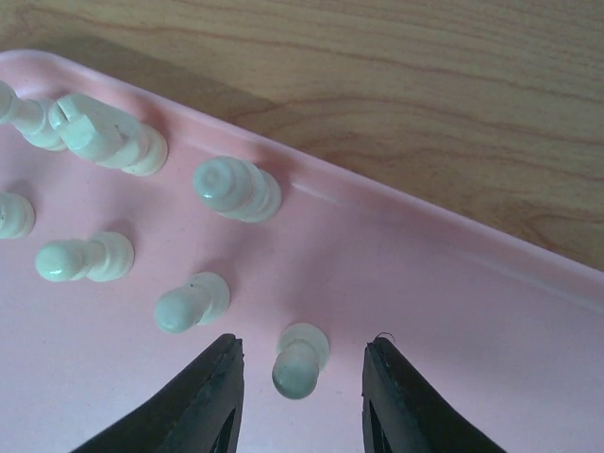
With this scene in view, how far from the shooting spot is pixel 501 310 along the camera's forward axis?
111 mm

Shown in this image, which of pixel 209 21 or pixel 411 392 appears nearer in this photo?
pixel 411 392

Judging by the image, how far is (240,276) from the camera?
11.9 centimetres

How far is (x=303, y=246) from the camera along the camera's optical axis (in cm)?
11.8

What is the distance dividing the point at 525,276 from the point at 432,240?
0.096ft

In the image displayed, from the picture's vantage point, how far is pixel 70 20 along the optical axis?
0.130 m

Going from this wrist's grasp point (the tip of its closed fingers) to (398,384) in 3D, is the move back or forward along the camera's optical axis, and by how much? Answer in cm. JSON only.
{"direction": "back", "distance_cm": 3.0}

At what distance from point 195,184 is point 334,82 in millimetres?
66

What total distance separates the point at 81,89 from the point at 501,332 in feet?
0.507

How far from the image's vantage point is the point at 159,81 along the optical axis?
0.127 metres

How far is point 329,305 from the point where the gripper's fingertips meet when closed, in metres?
0.024

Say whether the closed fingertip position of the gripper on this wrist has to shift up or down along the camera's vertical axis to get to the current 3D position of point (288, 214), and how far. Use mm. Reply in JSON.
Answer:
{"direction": "up", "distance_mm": 37}

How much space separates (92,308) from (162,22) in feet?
0.332

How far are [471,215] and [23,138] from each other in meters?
0.154

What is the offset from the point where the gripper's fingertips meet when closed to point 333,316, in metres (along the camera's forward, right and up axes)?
(0.021, 0.009, 0.005)

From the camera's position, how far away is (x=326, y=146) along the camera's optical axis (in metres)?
0.121

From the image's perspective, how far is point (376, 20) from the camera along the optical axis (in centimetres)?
12.0

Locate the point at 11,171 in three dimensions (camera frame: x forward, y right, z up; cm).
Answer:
(12.8, -10.2, 1.9)

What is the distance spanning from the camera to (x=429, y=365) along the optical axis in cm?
11.3

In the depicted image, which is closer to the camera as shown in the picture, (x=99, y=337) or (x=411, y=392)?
(x=411, y=392)

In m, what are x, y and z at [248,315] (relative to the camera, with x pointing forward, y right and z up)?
(0.119, -0.017, -0.029)

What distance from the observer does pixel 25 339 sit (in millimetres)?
126

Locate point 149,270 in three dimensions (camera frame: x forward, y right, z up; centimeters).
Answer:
(12.2, -5.1, -1.5)

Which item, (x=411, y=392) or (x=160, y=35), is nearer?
(x=411, y=392)

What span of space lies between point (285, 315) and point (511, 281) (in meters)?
0.070
